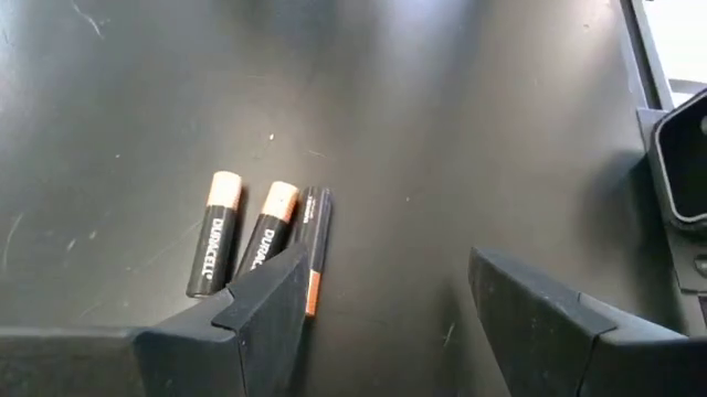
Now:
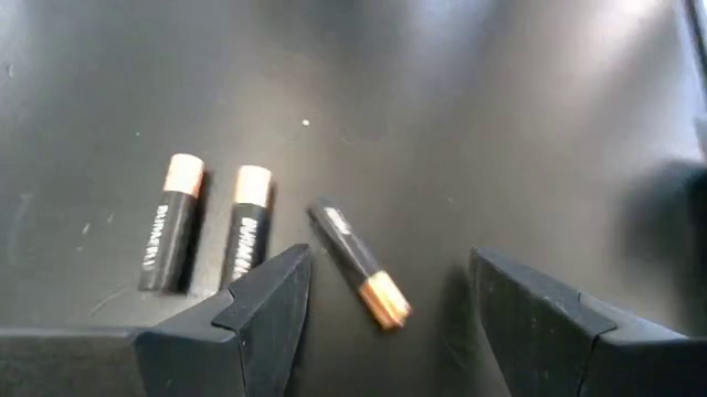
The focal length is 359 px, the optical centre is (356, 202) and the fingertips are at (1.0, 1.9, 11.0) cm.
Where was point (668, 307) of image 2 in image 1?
[625, 290]
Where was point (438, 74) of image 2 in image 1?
[413, 81]
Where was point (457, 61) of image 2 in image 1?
[431, 68]
